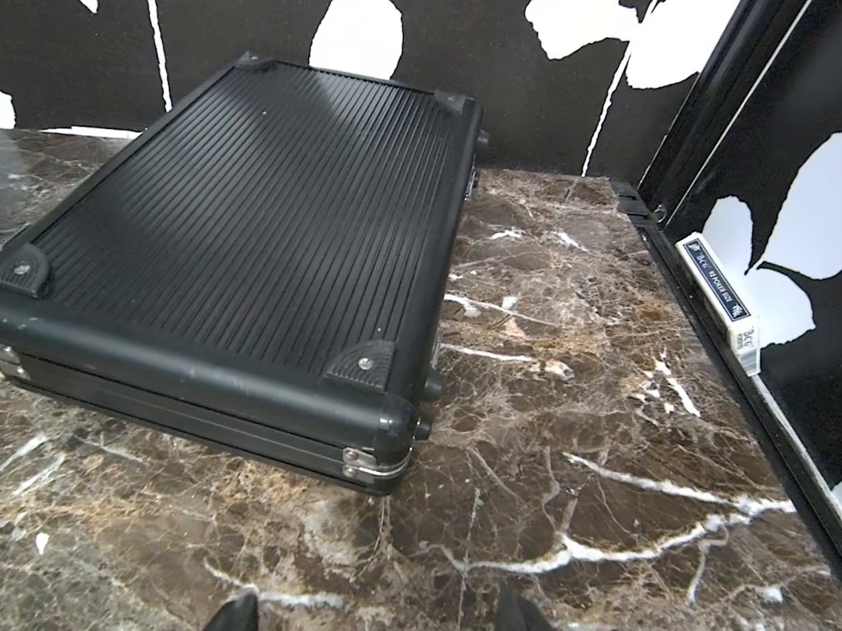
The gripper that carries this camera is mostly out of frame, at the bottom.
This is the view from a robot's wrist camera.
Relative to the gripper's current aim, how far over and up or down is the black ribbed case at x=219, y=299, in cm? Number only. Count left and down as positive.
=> [+6.9, -1.5]
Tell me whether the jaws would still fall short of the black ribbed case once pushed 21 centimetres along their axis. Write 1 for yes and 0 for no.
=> 0
